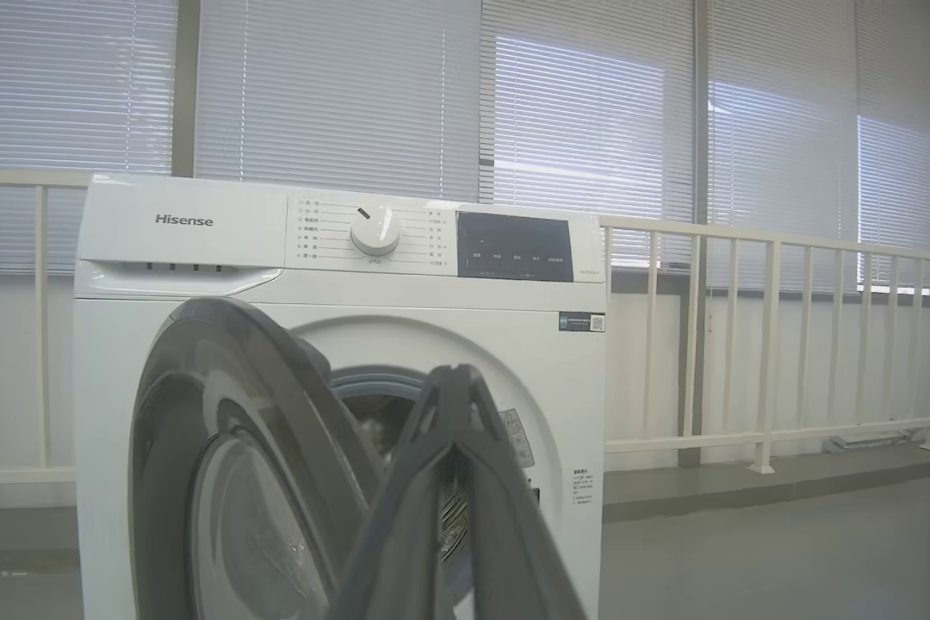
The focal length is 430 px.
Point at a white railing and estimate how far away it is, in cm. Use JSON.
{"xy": [927, 418], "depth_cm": 156.2}
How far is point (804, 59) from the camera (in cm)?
156.6
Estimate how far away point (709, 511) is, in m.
1.39
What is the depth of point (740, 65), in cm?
151.1
